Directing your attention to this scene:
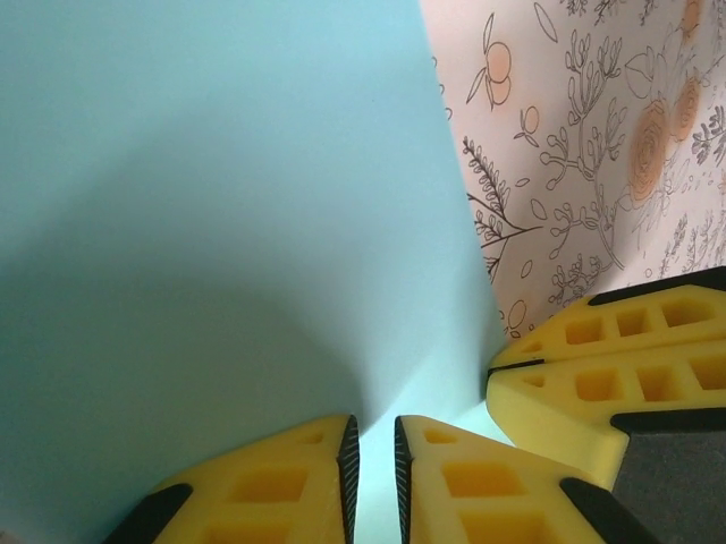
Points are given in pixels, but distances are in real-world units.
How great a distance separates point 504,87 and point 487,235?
0.035 metres

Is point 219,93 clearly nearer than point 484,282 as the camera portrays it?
Yes

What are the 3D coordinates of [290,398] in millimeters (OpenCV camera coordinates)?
(-14, 23, 82)

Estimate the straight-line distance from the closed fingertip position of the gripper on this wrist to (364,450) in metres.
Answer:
0.008

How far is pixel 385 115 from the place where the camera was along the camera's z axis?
0.269 ft

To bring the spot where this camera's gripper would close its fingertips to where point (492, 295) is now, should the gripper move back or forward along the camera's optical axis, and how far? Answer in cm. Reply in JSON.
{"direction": "forward", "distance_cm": 2.7}

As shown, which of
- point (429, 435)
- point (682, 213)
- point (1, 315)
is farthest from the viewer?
point (682, 213)

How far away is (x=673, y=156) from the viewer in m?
0.191

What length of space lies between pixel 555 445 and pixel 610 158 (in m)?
0.100

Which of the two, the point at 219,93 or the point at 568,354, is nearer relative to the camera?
the point at 219,93

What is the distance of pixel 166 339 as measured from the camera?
0.211ft

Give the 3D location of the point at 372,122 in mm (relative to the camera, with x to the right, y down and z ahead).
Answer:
(1, -27, 81)

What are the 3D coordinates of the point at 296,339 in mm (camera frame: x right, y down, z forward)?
(-13, 12, 80)

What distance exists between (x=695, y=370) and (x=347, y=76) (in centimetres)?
9.6

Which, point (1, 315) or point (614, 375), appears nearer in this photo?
point (1, 315)

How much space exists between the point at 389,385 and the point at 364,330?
0.018 meters

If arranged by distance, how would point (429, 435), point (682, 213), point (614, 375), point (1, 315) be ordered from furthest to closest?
point (682, 213)
point (614, 375)
point (429, 435)
point (1, 315)

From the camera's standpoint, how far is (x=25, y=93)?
0.048 metres

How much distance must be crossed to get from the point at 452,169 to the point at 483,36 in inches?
1.15

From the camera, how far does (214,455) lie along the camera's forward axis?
0.243 feet

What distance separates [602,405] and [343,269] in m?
0.066

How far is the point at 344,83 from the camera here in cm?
7.5

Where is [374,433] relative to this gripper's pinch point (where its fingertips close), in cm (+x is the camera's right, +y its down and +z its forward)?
(0.0, 0.2, 0.7)

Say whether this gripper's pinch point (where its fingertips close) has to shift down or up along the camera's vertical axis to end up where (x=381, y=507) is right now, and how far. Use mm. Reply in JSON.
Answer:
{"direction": "down", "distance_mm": 23}

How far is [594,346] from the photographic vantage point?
113 millimetres

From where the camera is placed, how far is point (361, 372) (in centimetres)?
9.3

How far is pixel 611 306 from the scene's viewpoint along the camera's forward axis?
0.123 m
